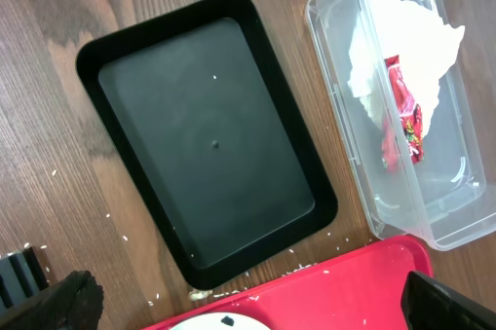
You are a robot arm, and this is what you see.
**Question:** does the gripper need to shift left to line up with the red tray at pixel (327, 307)
Answer in JSON.
**Answer:** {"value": false}

**Question:** In the gripper's camera frame: up or down to point at the red tray? Answer in JSON.
**Answer:** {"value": "down"}

**Question:** How far must I push the gripper forward so the fingertips line up with the red tray (cm)? Answer in JSON.
**Answer:** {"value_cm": 21.6}

